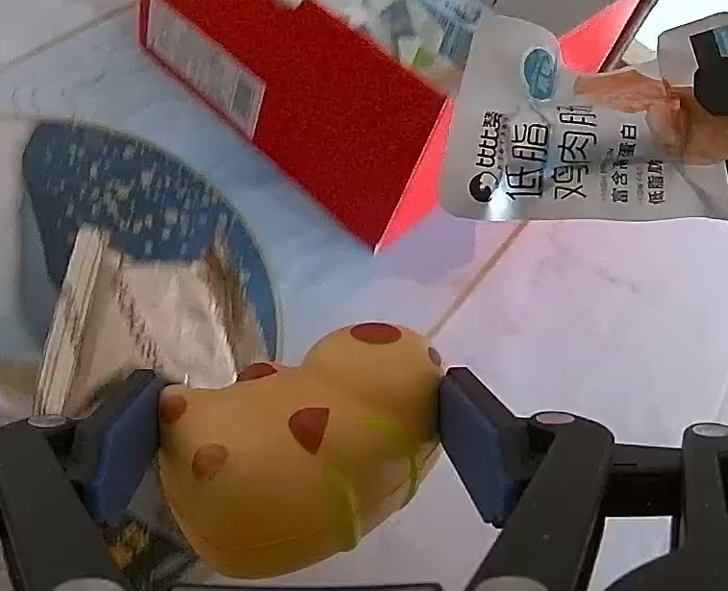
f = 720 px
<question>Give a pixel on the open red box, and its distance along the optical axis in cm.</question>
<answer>(x=309, y=92), 34.8 cm</answer>
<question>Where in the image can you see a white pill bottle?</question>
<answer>I can't tell, because I don't see any white pill bottle.</answer>
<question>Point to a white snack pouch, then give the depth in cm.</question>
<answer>(x=607, y=140), 21.7 cm</answer>
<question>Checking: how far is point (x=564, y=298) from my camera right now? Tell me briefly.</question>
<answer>Roughly 40.4 cm.</answer>
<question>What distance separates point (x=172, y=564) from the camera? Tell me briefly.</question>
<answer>Looks like 24.4 cm.</answer>
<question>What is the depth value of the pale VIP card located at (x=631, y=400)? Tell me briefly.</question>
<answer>I don't see the pale VIP card anywhere in the frame.</answer>
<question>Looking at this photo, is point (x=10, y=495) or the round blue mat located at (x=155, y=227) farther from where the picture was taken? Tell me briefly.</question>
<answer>The round blue mat located at (x=155, y=227) is further.</answer>
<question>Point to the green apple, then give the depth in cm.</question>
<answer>I can't see the green apple here.</answer>
